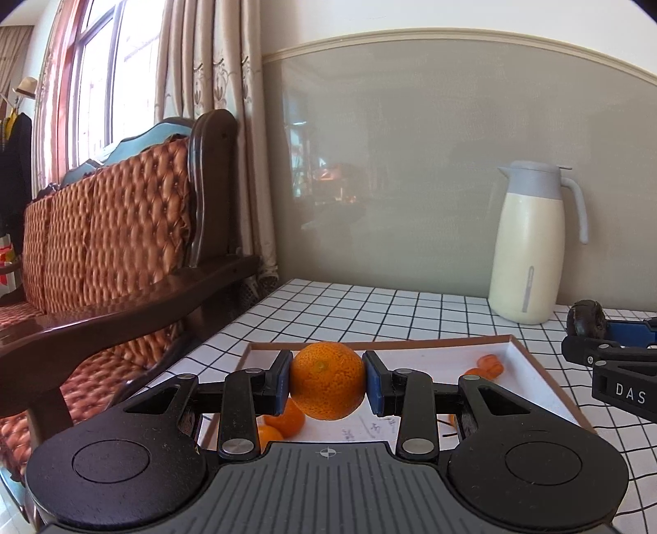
In this picture, how far from the camera is pixel [292, 299]? A rough figure will do. Say it as you would aloud.
Five hundred ninety-six millimetres.
I need to know which is nearer the camera, pixel [103, 147] or pixel [131, 330].
Pixel [131, 330].
i need the depth for pixel [242, 301]
A rough figure will do. Say it as you would aloud.
Six hundred ninety-four millimetres.
Is pixel [107, 198] less than 1000 millimetres out from the lens?
Yes.
Kindly provide the distance between pixel [107, 198] and pixel [475, 247]. A rough figure will do. Say it as you would aloud.
Nine hundred thirty-two millimetres.
What's the camera depth reading for pixel [475, 247]? A rough figure will do. Say it as you would aloud.
Five hundred seventy-two millimetres.
